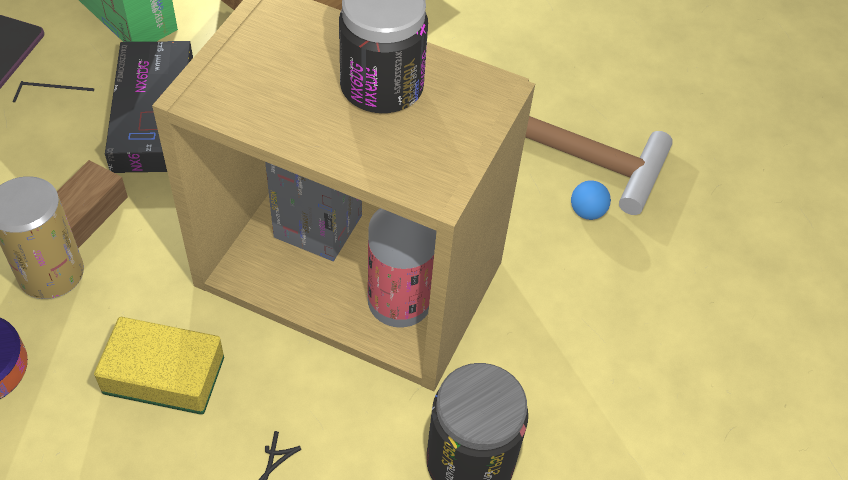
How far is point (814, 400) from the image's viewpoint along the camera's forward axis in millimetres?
1043

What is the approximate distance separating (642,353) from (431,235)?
26.5cm

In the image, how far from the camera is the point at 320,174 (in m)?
0.837

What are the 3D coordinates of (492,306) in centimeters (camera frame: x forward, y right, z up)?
(108.8, 7.1, -6.8)

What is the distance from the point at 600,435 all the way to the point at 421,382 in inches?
7.02

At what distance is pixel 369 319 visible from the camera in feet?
3.463

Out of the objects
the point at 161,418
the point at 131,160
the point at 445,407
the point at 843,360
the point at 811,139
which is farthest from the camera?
the point at 811,139

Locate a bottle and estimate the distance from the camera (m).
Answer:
(399, 269), 0.969 m

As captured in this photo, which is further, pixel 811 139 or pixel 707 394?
pixel 811 139

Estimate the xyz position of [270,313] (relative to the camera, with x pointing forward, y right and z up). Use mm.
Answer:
(1056, -153, -73)

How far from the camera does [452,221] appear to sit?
0.813 metres

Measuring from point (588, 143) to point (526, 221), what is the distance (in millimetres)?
121

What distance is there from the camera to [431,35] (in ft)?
4.327

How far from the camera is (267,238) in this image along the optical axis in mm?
1107

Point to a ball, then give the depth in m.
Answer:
(590, 200), 1.129 m

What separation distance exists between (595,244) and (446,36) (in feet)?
1.152

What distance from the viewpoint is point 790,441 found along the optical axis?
1015 mm

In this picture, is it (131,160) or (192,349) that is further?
(131,160)

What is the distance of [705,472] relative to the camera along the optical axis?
99.2 cm
